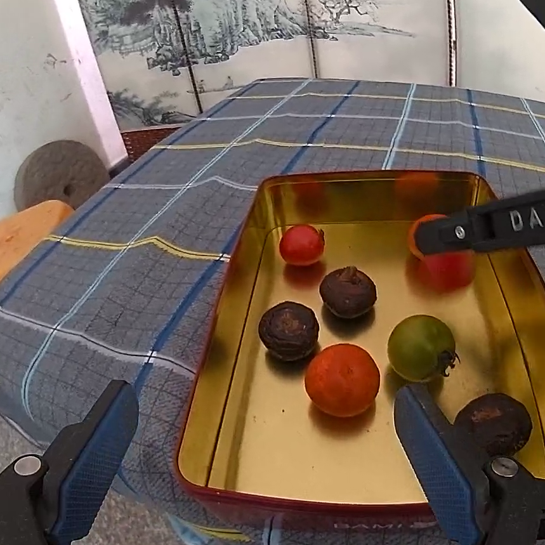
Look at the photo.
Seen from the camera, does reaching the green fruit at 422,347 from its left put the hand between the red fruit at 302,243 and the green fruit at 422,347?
yes
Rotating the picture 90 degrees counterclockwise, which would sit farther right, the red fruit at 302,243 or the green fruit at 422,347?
the green fruit
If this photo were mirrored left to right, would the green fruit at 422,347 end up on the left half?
yes
